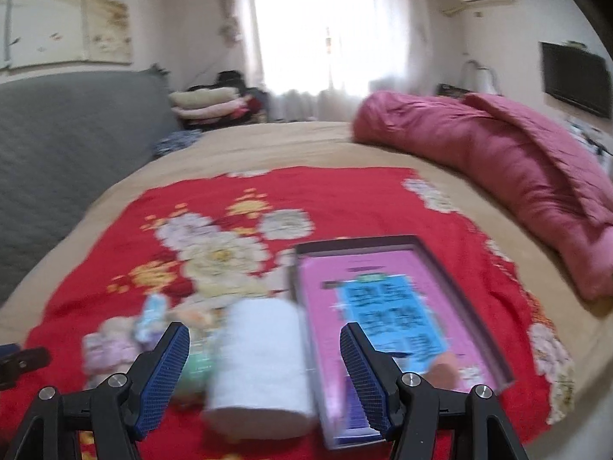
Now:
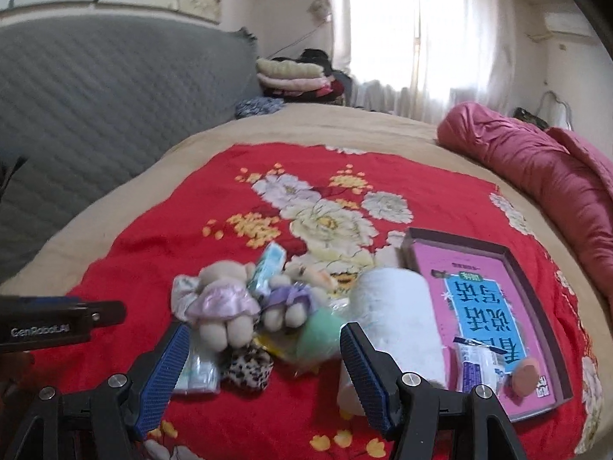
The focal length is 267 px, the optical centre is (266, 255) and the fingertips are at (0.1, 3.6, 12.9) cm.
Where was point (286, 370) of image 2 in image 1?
[175, 404]
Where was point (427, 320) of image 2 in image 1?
[283, 345]
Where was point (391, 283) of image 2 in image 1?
[245, 314]
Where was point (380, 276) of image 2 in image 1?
[236, 310]
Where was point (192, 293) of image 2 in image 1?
[97, 348]
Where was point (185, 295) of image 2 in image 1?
[92, 350]
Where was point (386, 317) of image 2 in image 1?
[234, 350]
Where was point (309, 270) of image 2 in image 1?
[181, 312]
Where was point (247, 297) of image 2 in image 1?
[128, 346]
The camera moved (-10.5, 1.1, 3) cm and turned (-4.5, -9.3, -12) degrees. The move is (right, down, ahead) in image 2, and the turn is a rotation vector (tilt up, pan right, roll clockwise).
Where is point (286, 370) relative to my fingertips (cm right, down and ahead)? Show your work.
In image 1: (175, 404)
Lens distortion: too large to triangulate
Depth by eye ≈ 24.0 cm
Right of the camera ≈ 1.9 cm
Down from the camera ≈ 11.1 cm
Offset = (right, down, depth) - fingertips = (1.9, 11.1, 24.0) - (0.1, 3.6, 12.9) = (1.8, 7.5, 11.1) cm
Between the fingers? no
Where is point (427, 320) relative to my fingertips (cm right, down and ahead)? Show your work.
In image 1: (283, 345)
Lens distortion: too large to triangulate
Depth by eye ≈ 19.4 cm
Right of the camera ≈ 13.8 cm
Down from the camera ≈ 5.6 cm
Offset = (right, down, depth) - fingertips = (13.8, 5.6, 19.4) - (0.1, 3.6, 12.9) = (13.7, 2.0, 6.5) cm
Between the fingers? no
